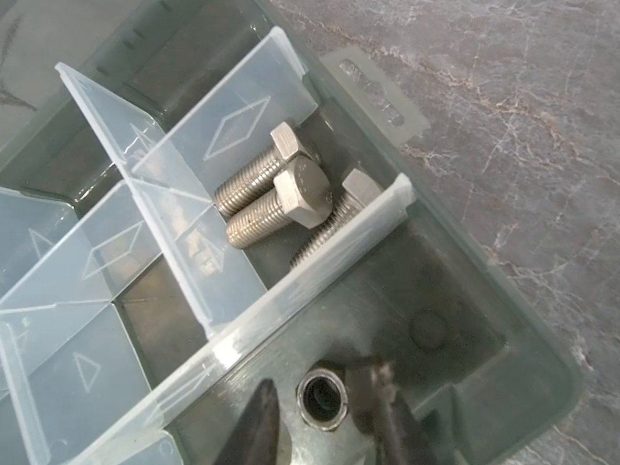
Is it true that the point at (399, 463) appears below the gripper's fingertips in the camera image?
Yes.
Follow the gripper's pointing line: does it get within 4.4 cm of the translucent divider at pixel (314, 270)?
Yes.
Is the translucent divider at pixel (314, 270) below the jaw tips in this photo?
No.
